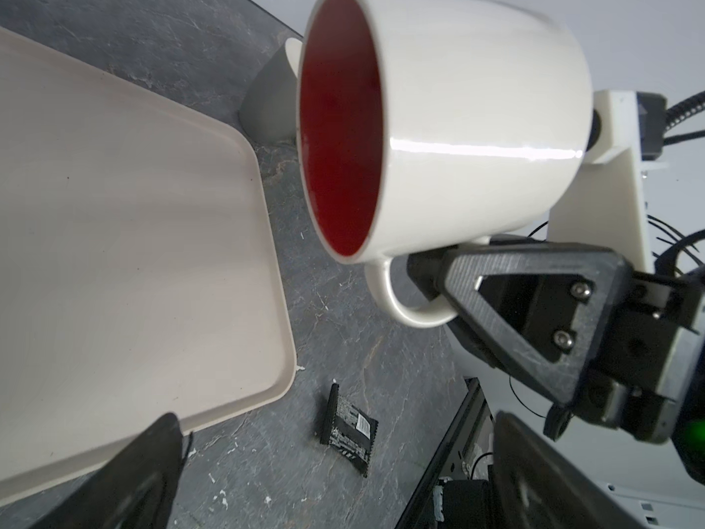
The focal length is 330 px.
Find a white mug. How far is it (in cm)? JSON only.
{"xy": [446, 104], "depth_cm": 8.8}
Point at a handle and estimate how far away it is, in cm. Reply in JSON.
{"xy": [427, 315], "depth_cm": 13.5}
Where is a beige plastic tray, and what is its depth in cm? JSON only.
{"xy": [76, 303], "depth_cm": 21.1}
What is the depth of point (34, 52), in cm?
24.2
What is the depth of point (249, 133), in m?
0.409
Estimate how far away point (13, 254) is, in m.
0.197
